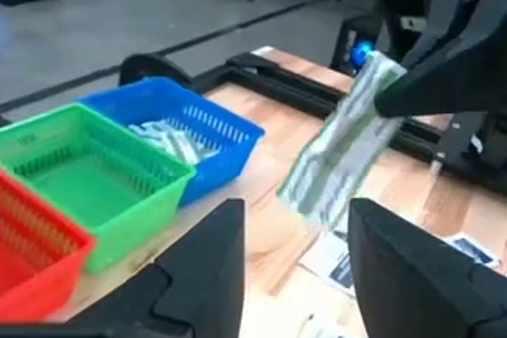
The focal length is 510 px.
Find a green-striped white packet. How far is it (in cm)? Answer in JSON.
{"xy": [338, 156], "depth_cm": 24.9}
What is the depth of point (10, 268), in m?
0.366
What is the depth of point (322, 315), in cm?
38.6
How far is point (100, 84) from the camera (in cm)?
256.8
